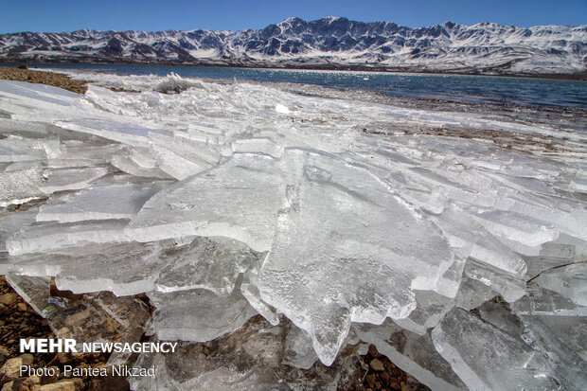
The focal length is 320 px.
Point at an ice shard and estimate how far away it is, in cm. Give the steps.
Position in the image: (346, 251)
Edge pixels: (318, 152), (365, 321)
Size in the image = √((365 - 318)² + (321 - 152)²) = 175 px
Real size ≈ 45.0 cm
Distance = focal length · real size / size in the image = 320 · 45.0 / 175 = 82.3 cm
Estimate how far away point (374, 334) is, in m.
0.807
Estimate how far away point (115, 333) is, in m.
0.810
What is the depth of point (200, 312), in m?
0.799
